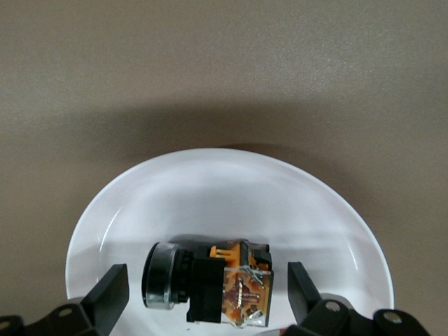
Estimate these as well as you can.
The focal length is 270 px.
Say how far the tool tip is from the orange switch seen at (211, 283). 2.5 centimeters
